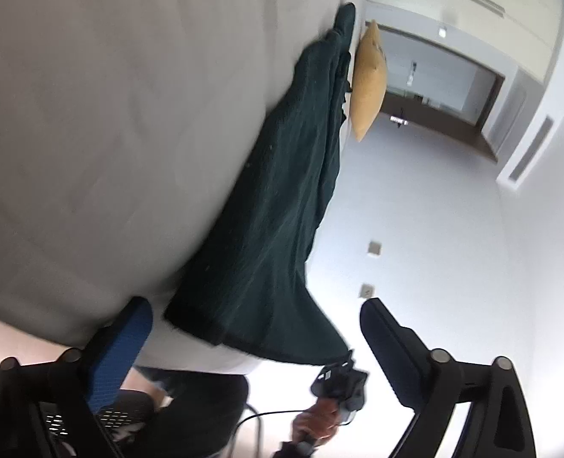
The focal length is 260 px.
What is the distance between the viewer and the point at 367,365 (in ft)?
5.55

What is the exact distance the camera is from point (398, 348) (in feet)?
0.25

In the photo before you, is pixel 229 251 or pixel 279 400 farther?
pixel 279 400

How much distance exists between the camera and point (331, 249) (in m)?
2.09

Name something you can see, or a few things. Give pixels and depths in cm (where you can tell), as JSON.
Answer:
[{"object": "yellow pillow", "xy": [368, 83], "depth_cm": 82.7}, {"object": "white-sheeted bed", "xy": [72, 121]}]

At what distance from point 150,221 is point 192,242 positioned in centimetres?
3.3

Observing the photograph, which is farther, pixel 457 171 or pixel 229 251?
pixel 457 171

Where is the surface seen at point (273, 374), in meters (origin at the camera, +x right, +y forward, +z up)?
(-0.042, 1.725, -1.077)

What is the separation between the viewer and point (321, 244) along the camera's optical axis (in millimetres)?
2102

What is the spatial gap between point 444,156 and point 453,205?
703 millimetres

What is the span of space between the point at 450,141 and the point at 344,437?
323.9cm

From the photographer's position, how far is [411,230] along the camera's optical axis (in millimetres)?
2168

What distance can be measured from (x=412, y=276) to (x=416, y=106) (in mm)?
2165

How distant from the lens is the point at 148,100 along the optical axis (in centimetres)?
6.8

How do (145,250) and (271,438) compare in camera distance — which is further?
(271,438)

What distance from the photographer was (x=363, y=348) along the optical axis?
5.743ft

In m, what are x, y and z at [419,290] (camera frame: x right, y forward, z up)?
(1.152, 1.923, -0.503)

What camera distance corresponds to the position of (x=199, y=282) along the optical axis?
11.9 cm
